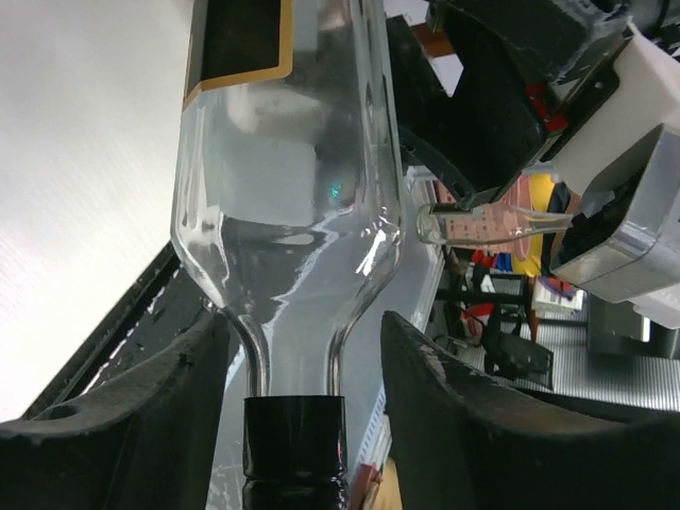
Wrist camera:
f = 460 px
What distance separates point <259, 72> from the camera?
13.2 centimetres
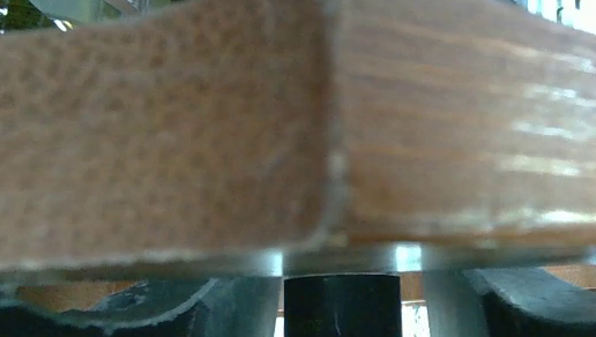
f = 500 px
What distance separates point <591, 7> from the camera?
52.4 centimetres
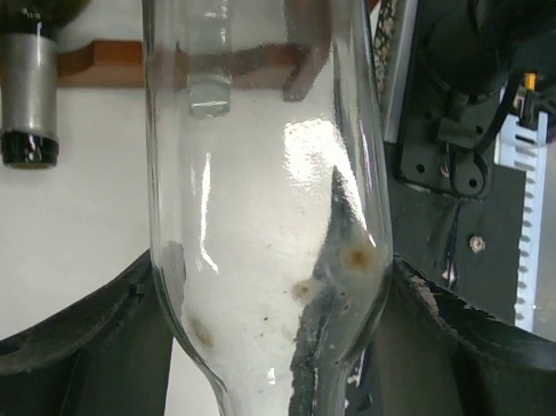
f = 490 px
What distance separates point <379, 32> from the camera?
35.0 centimetres
